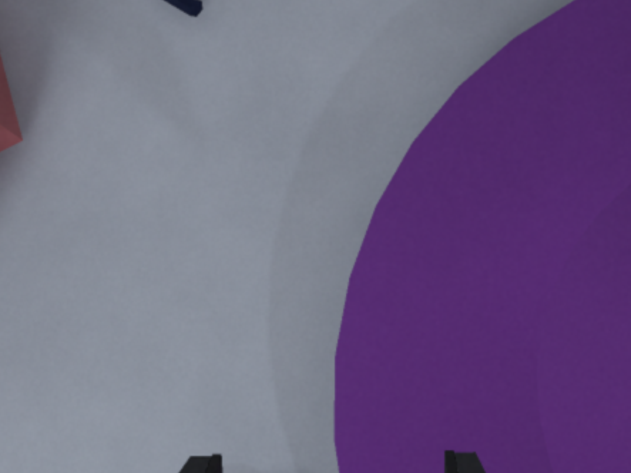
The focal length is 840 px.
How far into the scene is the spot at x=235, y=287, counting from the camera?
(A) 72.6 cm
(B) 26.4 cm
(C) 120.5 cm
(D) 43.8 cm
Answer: (B) 26.4 cm
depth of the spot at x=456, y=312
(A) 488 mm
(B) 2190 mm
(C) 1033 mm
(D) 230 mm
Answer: (D) 230 mm
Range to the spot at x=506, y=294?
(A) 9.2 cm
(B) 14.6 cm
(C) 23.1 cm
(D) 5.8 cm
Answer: (C) 23.1 cm
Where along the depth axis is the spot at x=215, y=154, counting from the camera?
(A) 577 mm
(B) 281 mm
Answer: (B) 281 mm
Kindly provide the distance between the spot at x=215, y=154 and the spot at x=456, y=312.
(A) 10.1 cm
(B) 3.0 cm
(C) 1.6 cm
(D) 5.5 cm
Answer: (A) 10.1 cm
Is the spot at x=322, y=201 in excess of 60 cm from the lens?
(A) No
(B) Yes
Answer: (A) No
